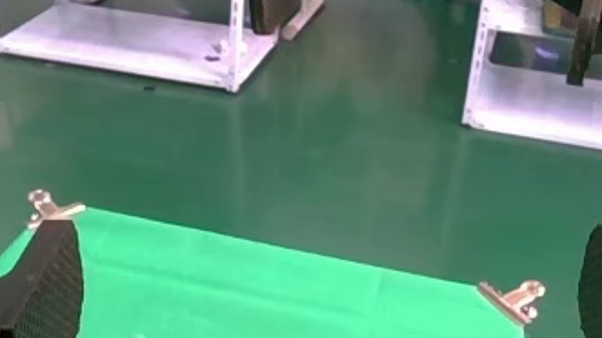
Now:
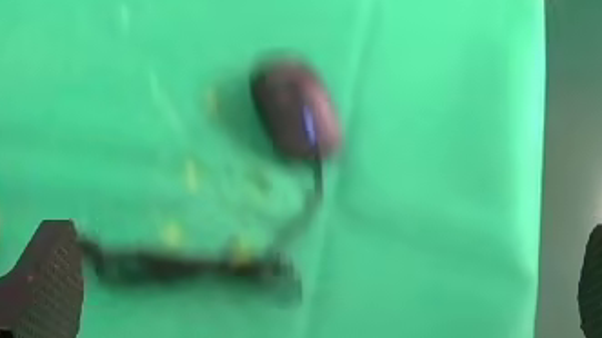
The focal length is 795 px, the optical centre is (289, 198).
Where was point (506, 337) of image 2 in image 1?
out of view
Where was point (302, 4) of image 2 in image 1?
[303, 335]
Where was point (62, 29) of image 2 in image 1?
out of view
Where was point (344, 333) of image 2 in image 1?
out of view
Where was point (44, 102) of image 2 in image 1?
out of view
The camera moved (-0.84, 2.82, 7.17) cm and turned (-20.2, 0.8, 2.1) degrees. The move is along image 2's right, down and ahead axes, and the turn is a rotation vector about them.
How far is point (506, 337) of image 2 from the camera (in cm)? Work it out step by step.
Same point in image 1: out of view, so can't triangulate
Estimated depth ≈ 51.7 cm
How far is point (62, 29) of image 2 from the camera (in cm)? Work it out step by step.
Same point in image 1: out of view, so can't triangulate
Estimated depth ≈ 64.8 cm
